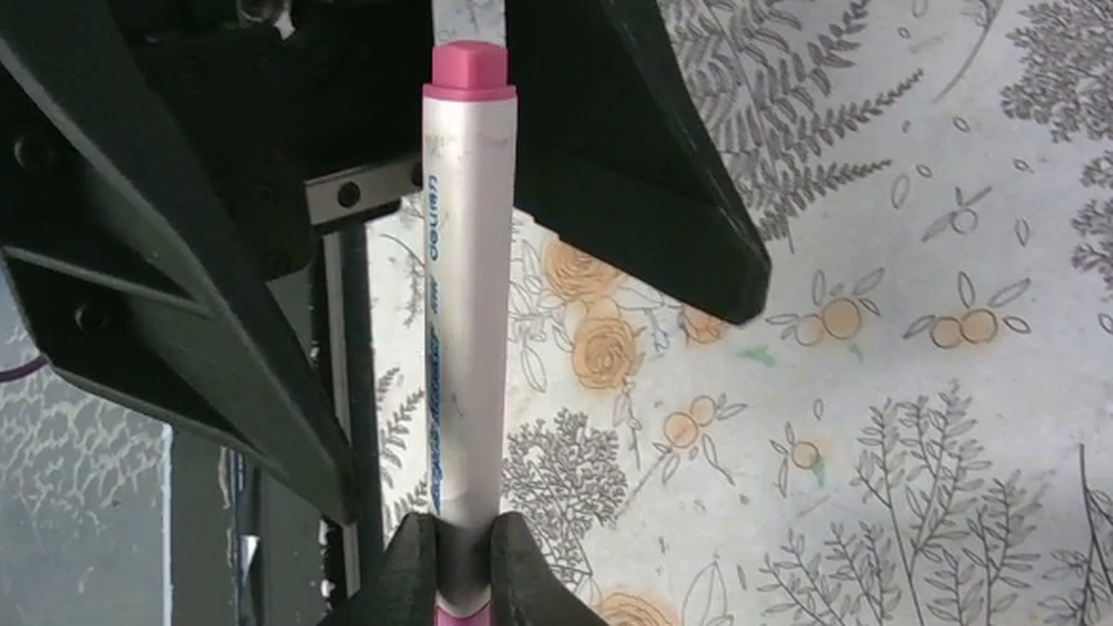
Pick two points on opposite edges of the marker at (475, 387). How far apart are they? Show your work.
Real span ≈ 1.2 cm
Edges: (427, 387), (503, 388)
Apparent span = √((503 − 427)² + (388 − 387)²) = 76 px
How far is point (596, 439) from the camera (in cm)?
29.8
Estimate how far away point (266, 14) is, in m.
0.163
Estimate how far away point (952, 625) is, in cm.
22.0
